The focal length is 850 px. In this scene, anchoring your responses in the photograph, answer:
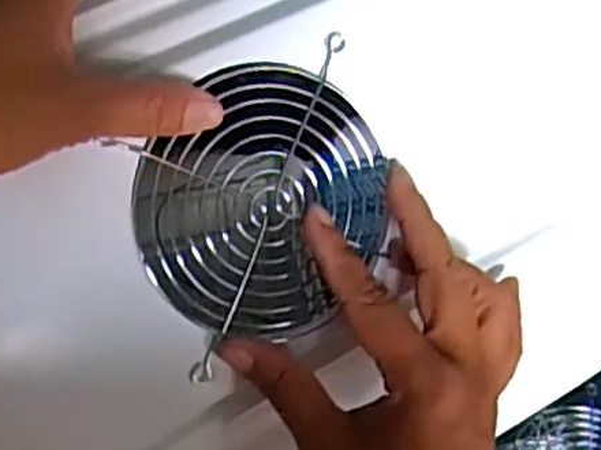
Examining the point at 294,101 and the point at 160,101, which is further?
the point at 294,101

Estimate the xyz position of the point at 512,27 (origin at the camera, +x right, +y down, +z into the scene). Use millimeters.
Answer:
(116, -108, 467)

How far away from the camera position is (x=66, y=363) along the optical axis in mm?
340

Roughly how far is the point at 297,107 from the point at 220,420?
13.9 cm

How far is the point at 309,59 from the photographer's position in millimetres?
355

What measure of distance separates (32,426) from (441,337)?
16.8 cm

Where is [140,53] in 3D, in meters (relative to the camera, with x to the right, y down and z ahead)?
(-0.064, -0.068, 0.336)

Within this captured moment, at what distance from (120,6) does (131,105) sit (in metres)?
0.070

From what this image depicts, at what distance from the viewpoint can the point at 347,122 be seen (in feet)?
1.167

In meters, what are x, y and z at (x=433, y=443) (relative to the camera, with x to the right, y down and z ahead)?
(0.050, 0.083, 0.322)

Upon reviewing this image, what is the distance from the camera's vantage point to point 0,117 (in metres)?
0.264

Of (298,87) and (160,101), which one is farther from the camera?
(298,87)

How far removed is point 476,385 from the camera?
0.332m

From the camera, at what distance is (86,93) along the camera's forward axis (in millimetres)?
290

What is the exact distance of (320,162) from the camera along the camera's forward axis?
1.165 feet

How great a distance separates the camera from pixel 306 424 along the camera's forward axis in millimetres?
341

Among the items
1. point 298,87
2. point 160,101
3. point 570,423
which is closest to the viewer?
point 160,101

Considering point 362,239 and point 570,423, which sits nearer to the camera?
point 362,239

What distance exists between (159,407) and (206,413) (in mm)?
22

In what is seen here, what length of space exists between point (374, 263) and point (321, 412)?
0.234 feet

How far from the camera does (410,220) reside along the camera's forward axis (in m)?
0.357

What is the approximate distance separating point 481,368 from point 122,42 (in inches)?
7.66

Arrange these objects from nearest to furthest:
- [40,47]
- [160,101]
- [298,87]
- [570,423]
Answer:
[40,47], [160,101], [298,87], [570,423]
